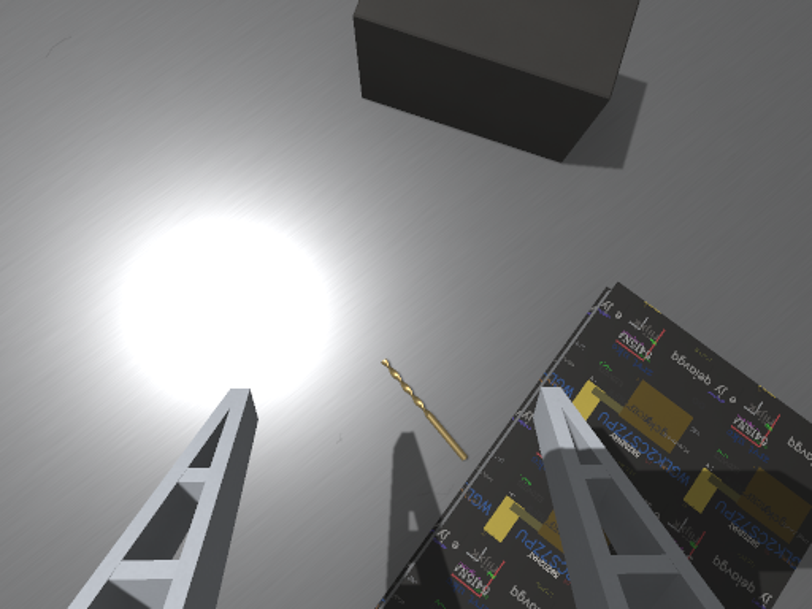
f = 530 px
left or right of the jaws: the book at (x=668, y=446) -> right
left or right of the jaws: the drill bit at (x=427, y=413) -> right
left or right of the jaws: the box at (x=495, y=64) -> right
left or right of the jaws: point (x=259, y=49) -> left
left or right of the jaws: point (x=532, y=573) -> right
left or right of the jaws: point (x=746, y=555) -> right
